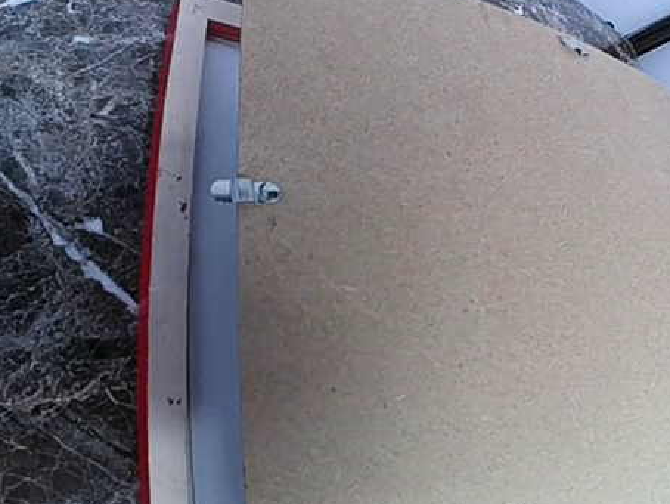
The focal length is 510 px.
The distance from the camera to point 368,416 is 14.6cm.
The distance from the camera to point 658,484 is 18.5cm.
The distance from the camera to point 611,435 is 18.0cm.
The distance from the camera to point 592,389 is 18.1cm.
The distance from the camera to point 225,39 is 23.9cm.
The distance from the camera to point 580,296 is 19.1cm.
